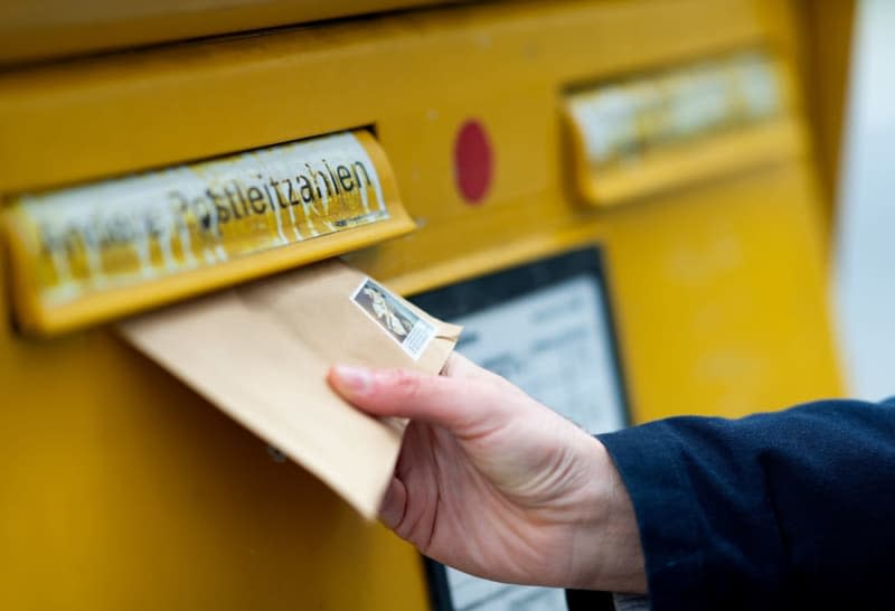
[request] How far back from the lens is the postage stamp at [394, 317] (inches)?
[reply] 32.5 in
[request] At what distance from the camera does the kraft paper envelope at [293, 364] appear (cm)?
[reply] 77.2 cm
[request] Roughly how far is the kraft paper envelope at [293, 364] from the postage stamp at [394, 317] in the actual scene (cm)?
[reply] 6.9 cm
